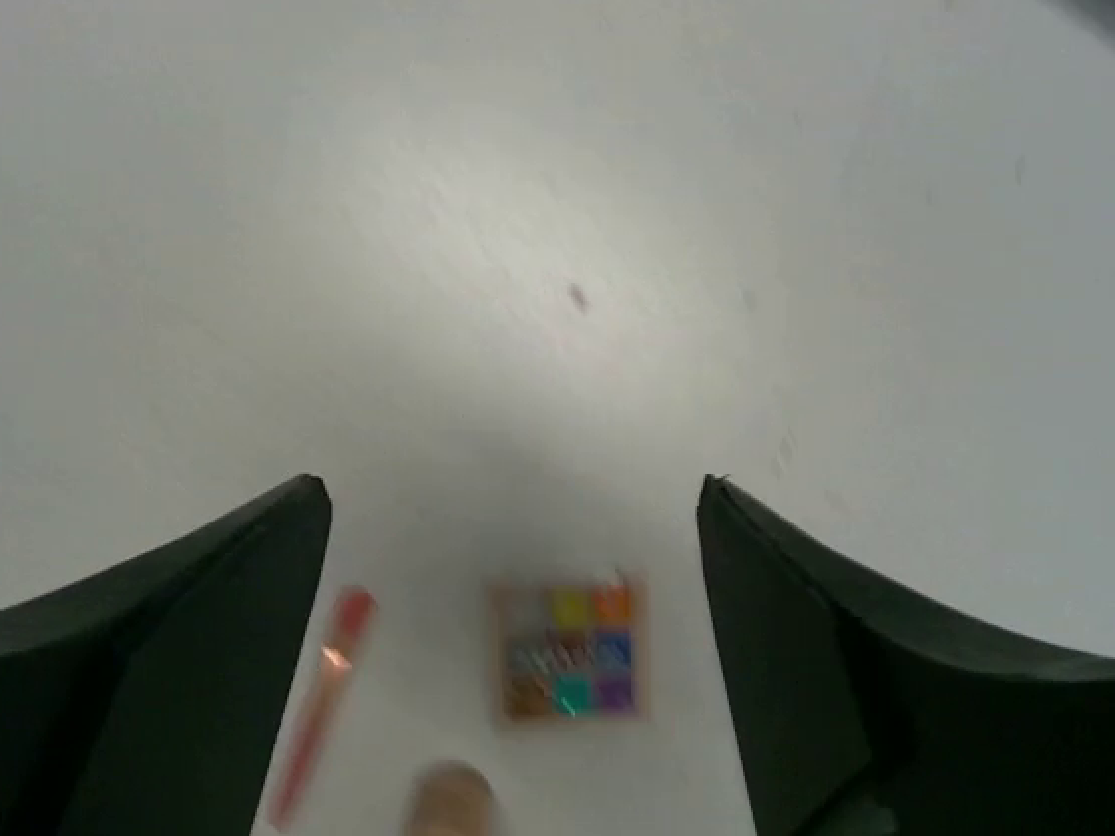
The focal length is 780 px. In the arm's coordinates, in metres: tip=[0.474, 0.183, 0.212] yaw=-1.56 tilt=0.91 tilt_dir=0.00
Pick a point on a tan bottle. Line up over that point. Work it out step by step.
Tan bottle: pixel (448, 827)
Going straight down, the gripper lands at: (523, 452)
Offset right in the picture ~ -0.028 m
Offset up in the picture ~ -0.145 m
Picture right, in the arm's axes = (cos(yaw), sin(yaw)) = (cos(-1.56), sin(-1.56)) = (0.011, -1.000)
Picture up, in the arm's axes = (-sin(yaw), cos(yaw)) = (1.000, 0.011)
Move = offset right * picture right + offset up * picture up = -0.028 * (0.011, -1.000) + (-0.145) * (1.000, 0.011) = (-0.145, 0.026) m
Target = tip + move = (0.474, 0.183) + (-0.145, 0.026) = (0.329, 0.209) m
Length of the move = sqrt((-0.145)**2 + 0.026**2) = 0.147 m
Lined up to begin with (within 0.02 m)? 0.147 >= 0.02, so no
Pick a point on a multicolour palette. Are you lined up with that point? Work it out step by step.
Multicolour palette: pixel (568, 641)
Going straight down, the gripper lands at: (523, 452)
Offset right in the picture ~ 0.020 m
Offset up in the picture ~ -0.084 m
Picture right, in the arm's axes = (cos(yaw), sin(yaw)) = (cos(-1.56), sin(-1.56)) = (0.011, -1.000)
Picture up, in the arm's axes = (-sin(yaw), cos(yaw)) = (1.000, 0.011)
Move = offset right * picture right + offset up * picture up = 0.020 * (0.011, -1.000) + (-0.084) * (1.000, 0.011) = (-0.084, -0.021) m
Target = tip + move = (0.474, 0.183) + (-0.084, -0.021) = (0.390, 0.162) m
Length of the move = sqrt((-0.084)**2 + (-0.021)**2) = 0.087 m
Lined up (within 0.02 m)? 0.087 >= 0.02, so no
